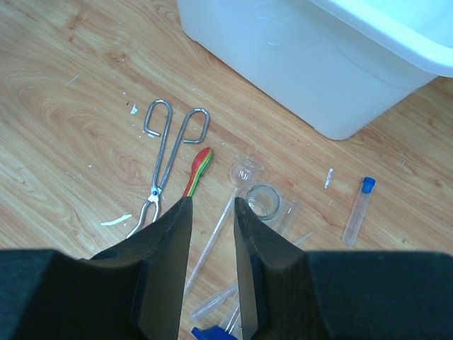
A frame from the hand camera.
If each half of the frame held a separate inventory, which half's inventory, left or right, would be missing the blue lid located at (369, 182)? left
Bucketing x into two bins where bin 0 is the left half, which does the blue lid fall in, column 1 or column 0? column 1
